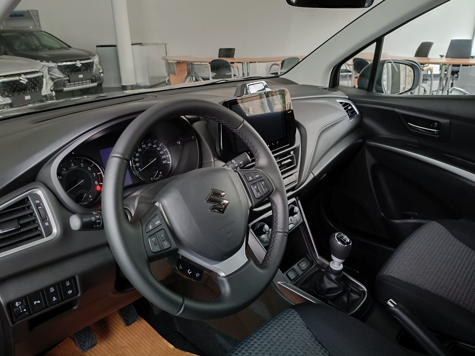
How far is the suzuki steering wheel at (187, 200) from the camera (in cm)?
62.1
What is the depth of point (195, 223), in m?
0.576
